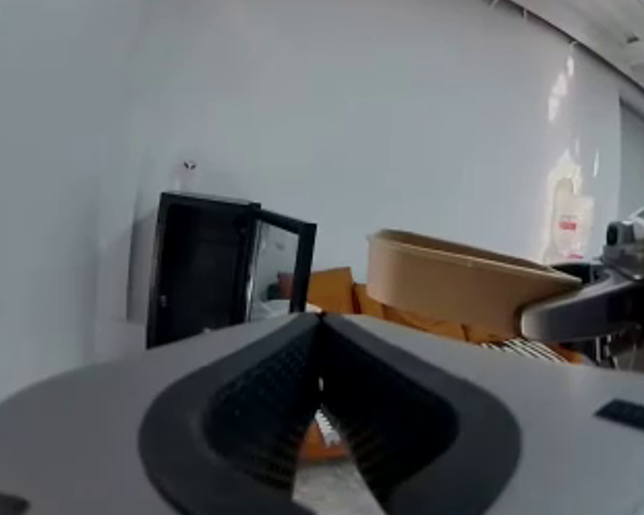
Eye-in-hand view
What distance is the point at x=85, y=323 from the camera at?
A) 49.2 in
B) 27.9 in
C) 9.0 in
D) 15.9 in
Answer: A
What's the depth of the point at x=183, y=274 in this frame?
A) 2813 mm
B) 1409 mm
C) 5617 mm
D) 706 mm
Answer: B
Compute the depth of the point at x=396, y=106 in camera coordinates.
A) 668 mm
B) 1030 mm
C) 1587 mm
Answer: C
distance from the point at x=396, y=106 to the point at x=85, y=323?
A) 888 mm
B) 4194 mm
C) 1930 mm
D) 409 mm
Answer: C
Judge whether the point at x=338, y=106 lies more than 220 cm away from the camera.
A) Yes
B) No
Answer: B
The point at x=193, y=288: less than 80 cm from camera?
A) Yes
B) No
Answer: B
